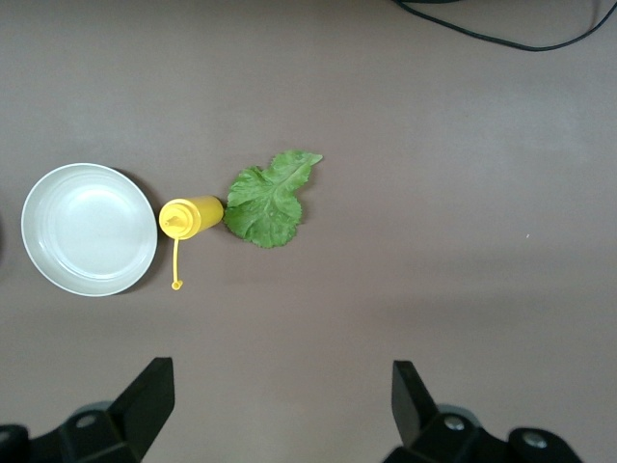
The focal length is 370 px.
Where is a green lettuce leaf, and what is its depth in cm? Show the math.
Location: (264, 211)
Edges: (251, 242), (283, 152)
Span in pixels = √((283 - 251)² + (242 - 152)²) = 96 px
Actual span ≈ 14.2 cm
Depth = focal length · actual span / span in pixels = 370 · 14.2 / 96 = 54.7 cm
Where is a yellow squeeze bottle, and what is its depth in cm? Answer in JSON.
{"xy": [183, 217], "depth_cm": 41.6}
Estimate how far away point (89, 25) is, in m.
0.527
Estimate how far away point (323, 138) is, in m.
0.551
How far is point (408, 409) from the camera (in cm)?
12.3
